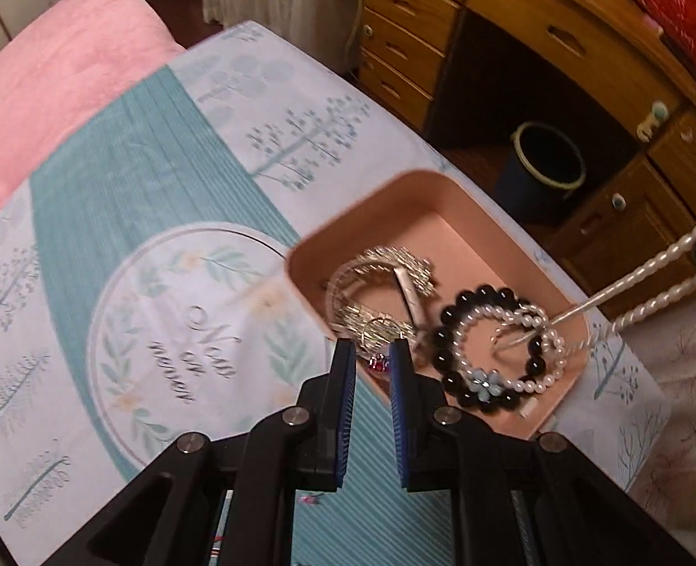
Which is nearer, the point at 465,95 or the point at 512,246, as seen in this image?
the point at 512,246

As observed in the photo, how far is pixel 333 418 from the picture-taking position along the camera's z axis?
83 millimetres

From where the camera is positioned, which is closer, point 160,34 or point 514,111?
point 160,34

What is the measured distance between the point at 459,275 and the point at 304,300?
0.394ft

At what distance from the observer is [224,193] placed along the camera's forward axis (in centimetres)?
26.8

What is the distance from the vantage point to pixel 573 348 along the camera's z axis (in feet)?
0.643

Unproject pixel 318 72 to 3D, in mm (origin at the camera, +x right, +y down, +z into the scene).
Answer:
(-35, -219, 315)

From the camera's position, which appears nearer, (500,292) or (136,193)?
(500,292)

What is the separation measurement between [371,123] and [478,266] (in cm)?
16.1

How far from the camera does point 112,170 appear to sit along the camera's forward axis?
0.911 ft

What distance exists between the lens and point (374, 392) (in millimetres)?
222

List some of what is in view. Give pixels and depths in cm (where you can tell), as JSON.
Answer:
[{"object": "pearl bracelet", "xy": [543, 345]}, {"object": "black bead bracelet", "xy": [453, 317]}, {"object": "pink bed", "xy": [28, 114]}, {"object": "pearl necklace", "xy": [661, 259]}, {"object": "dark bin", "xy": [546, 165], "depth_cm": 89.4}, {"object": "red charm", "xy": [380, 363]}]

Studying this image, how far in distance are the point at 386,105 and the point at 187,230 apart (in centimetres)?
105.6

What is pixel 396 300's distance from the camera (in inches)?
9.42

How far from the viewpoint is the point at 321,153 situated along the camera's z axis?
28.1 cm

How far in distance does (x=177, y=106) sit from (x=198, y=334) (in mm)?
244

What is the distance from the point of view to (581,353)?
18.4cm

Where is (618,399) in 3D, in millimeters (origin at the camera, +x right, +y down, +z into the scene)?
(222, 104, 213)
